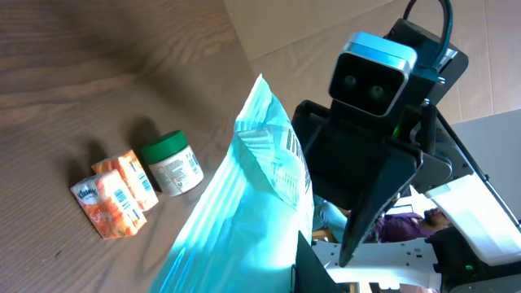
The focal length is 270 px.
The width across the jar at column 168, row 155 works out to 6.3 cm.
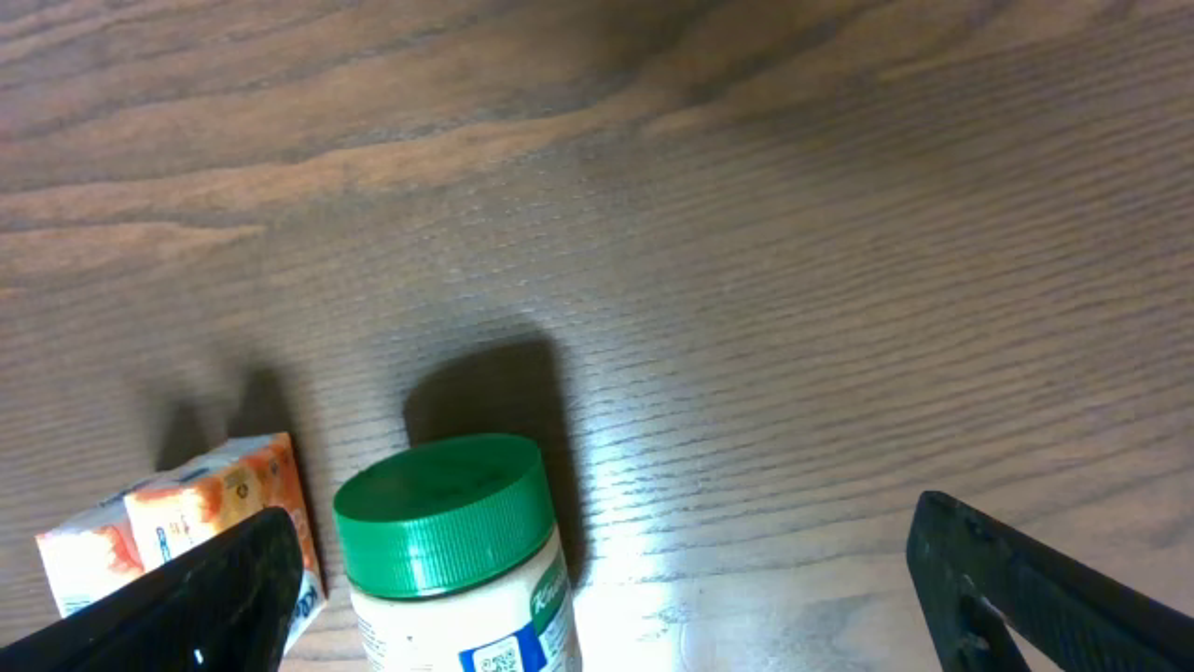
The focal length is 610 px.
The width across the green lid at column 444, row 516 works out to 6.0 cm.
